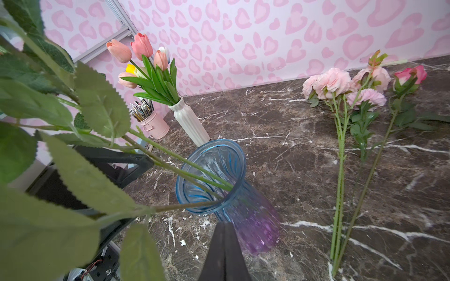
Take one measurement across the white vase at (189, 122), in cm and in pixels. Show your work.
True size ~ 5.8 cm
Opposite edges: (182, 128), (197, 117)
Size in the image = sqrt((197 - 182)**2 + (128 - 117)**2) = 19 px
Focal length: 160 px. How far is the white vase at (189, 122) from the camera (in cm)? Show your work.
Depth = focal length * true size / size in the image = 160 * 5.8 / 19 = 48.8 cm
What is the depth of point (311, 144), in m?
0.412
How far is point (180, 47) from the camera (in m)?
0.771
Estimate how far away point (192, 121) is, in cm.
52.2
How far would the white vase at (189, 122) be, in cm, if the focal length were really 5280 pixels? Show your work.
Depth = focal length * true size / size in the image = 5280 * 5.8 / 19 = 1611.8 cm
